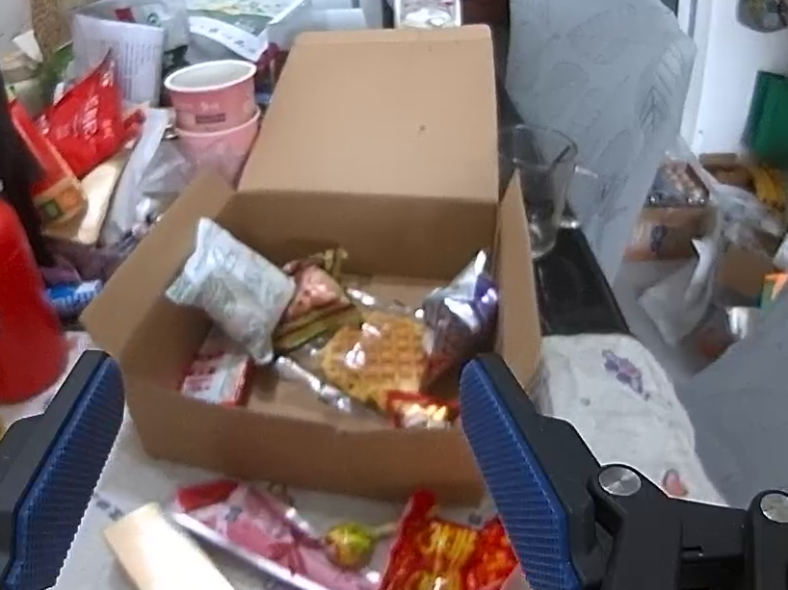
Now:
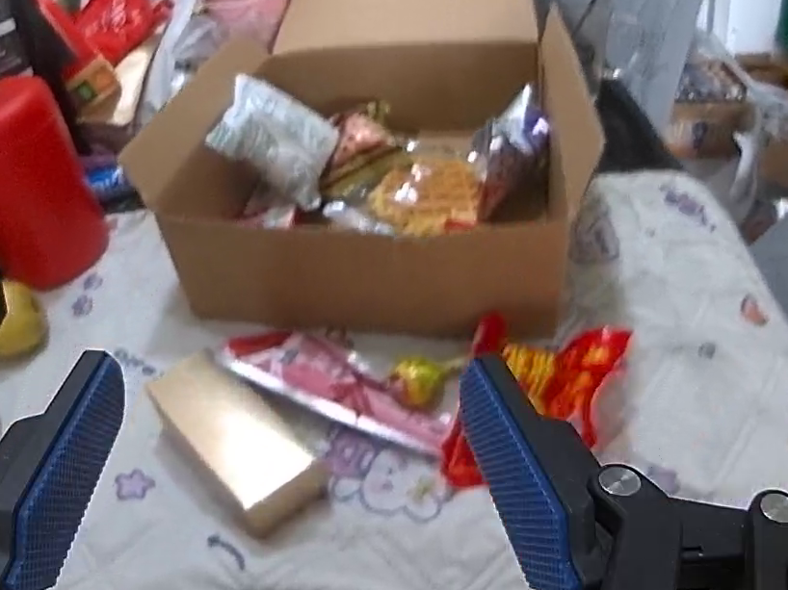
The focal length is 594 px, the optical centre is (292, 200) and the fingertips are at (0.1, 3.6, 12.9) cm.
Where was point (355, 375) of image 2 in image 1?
[293, 534]
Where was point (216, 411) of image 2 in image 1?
[164, 558]
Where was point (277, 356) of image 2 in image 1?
[223, 512]
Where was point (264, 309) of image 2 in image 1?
[213, 458]
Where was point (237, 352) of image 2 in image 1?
[185, 506]
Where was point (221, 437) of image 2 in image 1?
[167, 582]
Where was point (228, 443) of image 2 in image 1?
out of view
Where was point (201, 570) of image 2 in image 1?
out of view
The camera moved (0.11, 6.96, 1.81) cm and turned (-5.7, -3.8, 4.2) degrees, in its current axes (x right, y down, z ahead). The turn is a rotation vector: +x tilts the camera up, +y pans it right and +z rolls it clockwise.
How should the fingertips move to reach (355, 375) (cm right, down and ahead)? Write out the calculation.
In image 1: (293, 534)
Lens distortion: too large to triangulate
Estimated depth ≈ 31.4 cm
Right of the camera ≈ 3.5 cm
Down from the camera ≈ 9.6 cm
From the fingertips = (right, down, depth) - fingertips = (3.5, 9.6, 31.4) - (0.1, 3.6, 12.9) = (3.4, 6.0, 18.5) cm
If I closed now, would that point be between the fingertips? no
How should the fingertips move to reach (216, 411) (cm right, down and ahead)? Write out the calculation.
In image 1: (164, 558)
Lens distortion: too large to triangulate
Estimated depth ≈ 27.9 cm
Right of the camera ≈ -3.8 cm
Down from the camera ≈ 10.4 cm
From the fingertips = (right, down, depth) - fingertips = (-3.8, 10.4, 27.9) - (0.1, 3.6, 12.9) = (-3.9, 6.8, 15.0) cm
If I closed now, would that point be between the fingertips? no
